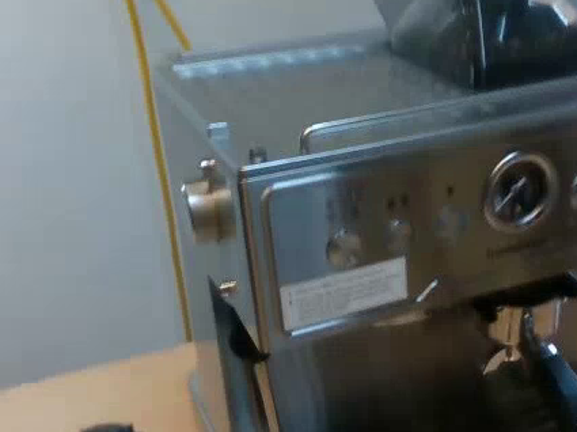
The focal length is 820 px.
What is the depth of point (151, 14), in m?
1.186
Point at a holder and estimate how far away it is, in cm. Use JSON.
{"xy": [512, 343], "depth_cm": 54.5}
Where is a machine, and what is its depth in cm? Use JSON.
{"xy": [383, 288], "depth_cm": 43.0}
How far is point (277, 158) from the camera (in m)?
0.381
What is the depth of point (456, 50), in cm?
47.6
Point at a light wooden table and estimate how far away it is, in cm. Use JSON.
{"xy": [3, 404], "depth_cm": 78.9}
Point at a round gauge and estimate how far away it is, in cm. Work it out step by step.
Pixel: (522, 190)
Edges: (513, 231), (527, 154)
Span in the image = √((527 − 513)² + (231 − 154)²) = 78 px
Actual span ≈ 4.3 cm
Distance = focal length × actual span ÷ span in the image = 820 × 4.3 ÷ 78 = 45.2 cm
